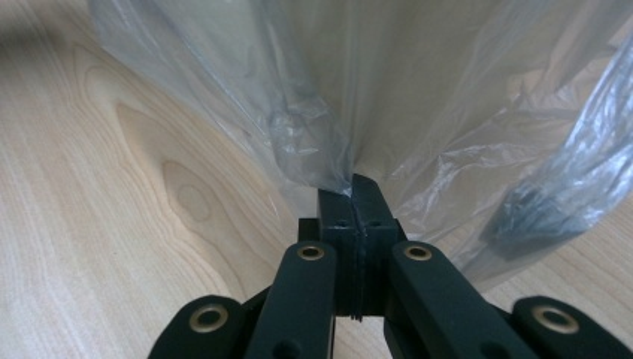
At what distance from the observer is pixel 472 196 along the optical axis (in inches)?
6.49

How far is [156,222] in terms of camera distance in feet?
0.541

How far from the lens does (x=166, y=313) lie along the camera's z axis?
5.75 inches

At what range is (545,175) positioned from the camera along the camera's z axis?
0.166 metres

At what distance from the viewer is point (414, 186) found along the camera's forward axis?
16.6 cm

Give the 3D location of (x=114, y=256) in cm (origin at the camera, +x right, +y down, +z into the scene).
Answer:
(-9.9, 3.8, 15.8)

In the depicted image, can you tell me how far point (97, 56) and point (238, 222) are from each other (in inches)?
6.31

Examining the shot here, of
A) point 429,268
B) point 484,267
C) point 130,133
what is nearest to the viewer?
point 429,268

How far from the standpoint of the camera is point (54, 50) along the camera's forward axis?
22.2 cm

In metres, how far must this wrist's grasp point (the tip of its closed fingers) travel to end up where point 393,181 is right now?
0.059

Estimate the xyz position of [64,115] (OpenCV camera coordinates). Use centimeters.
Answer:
(-15.3, -3.9, 19.7)

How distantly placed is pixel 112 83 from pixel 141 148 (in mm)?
58

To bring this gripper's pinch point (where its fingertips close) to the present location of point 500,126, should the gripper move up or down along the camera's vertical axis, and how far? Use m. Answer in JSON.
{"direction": "up", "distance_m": 0.036}

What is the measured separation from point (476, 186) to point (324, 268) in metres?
0.130

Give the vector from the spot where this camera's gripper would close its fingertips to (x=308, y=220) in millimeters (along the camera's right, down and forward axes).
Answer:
(-11, 5, -18)

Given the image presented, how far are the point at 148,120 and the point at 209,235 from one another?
85 millimetres

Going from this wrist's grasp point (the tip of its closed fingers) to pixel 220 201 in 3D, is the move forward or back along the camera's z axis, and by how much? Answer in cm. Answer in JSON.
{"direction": "forward", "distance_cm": 5.6}

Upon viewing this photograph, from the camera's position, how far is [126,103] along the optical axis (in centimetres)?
19.9

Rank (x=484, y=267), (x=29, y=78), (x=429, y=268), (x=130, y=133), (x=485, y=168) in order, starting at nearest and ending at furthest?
(x=429, y=268), (x=484, y=267), (x=485, y=168), (x=130, y=133), (x=29, y=78)

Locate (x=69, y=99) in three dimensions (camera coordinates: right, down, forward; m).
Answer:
(-0.155, -0.050, 0.202)

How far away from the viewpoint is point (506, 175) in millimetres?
168

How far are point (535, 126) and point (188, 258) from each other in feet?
0.643

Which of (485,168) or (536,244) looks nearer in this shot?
(536,244)

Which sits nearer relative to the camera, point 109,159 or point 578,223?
point 578,223

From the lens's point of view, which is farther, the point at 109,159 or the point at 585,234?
the point at 109,159

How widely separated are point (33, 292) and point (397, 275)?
0.577 feet

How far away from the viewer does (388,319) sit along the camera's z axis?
0.075 m
